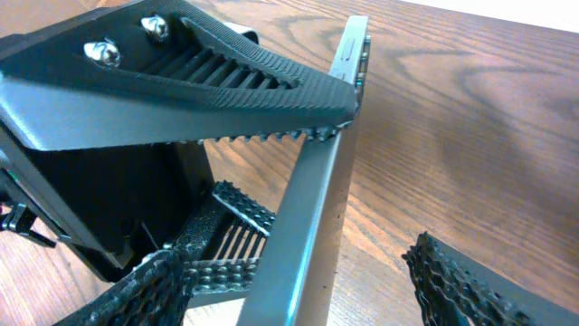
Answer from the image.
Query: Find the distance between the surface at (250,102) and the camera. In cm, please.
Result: Around 6.6 centimeters.
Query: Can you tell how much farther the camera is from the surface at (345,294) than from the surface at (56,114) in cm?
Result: Around 24.1 centimeters.
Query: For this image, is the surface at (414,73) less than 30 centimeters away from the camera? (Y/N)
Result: N.
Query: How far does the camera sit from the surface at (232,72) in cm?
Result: Around 8.9 centimeters.
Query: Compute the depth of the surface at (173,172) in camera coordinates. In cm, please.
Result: Around 13.5 centimeters.
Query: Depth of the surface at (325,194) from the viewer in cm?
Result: Around 6.4 centimeters.
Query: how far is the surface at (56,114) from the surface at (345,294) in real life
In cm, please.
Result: Around 30.4 centimeters.
